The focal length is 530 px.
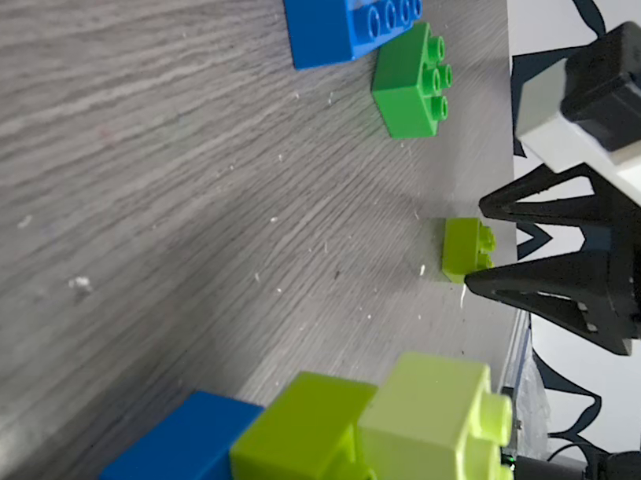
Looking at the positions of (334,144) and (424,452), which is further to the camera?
(334,144)

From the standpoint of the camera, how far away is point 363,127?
0.187 meters

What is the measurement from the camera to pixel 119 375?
86mm

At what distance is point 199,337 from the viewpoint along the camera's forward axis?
0.346 feet

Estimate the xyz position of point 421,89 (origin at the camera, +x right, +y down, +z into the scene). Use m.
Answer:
(0.034, -0.051, 0.198)

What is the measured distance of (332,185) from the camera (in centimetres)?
16.3

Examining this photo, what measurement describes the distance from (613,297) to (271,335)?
201mm

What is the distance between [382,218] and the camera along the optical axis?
206mm

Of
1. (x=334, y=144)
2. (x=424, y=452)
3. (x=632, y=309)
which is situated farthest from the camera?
(x=632, y=309)

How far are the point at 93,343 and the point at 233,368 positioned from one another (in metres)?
0.042

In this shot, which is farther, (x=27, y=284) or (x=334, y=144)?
(x=334, y=144)

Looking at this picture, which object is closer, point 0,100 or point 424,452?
point 0,100

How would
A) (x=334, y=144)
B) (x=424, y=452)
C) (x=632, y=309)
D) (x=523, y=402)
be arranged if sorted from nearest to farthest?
1. (x=424, y=452)
2. (x=334, y=144)
3. (x=632, y=309)
4. (x=523, y=402)

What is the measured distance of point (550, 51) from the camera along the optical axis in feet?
2.033

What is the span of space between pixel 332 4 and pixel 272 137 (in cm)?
3.7

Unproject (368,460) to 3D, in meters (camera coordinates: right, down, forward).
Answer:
(0.007, 0.035, 0.093)

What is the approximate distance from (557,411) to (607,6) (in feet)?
1.424

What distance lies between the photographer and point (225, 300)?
11.4 centimetres

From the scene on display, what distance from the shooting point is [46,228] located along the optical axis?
7.2 cm

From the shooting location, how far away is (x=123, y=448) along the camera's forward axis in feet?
0.286

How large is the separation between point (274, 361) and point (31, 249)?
7.7 cm

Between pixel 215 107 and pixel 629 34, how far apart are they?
0.564ft

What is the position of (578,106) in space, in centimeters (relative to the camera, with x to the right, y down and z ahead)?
(9.2, -4.7, 21.5)
